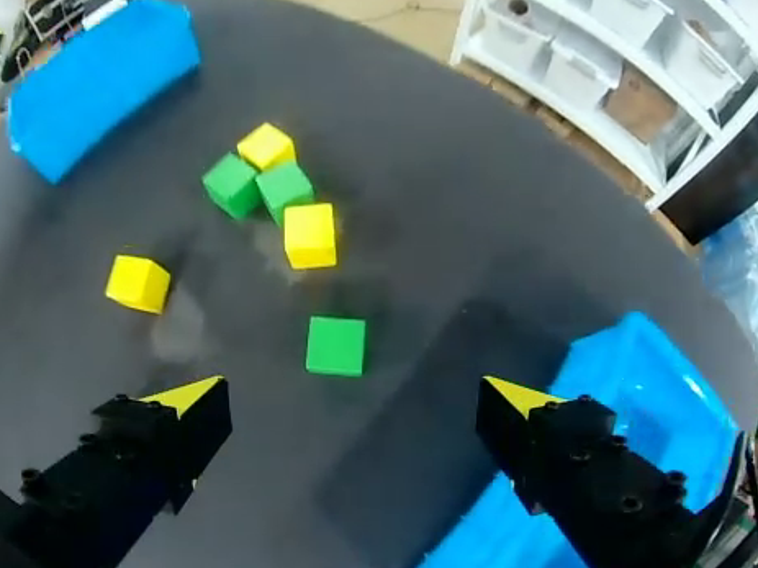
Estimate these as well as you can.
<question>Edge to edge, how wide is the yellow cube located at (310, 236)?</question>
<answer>Looks like 30 millimeters.</answer>
